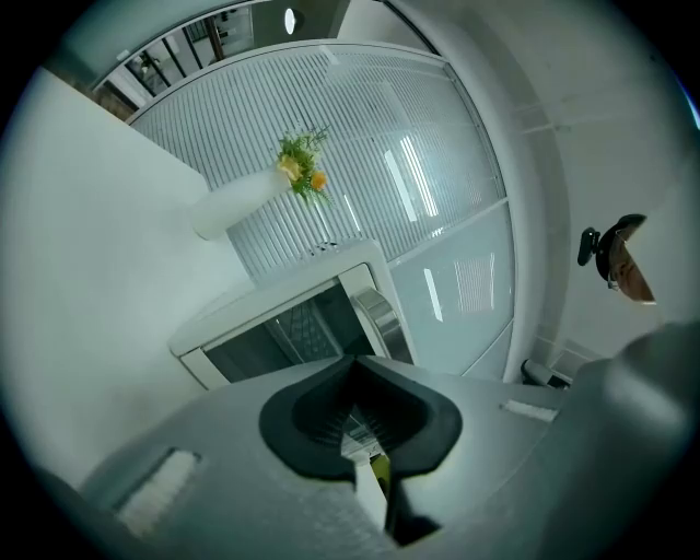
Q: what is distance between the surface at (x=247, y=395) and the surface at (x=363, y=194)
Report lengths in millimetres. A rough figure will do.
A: Roughly 615 mm.
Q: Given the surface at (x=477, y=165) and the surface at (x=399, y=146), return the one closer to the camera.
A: The surface at (x=399, y=146), by the look of it.
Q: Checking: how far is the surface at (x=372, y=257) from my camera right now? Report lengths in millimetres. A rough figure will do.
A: Roughly 156 mm.
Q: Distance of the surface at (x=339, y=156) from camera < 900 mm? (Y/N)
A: Y
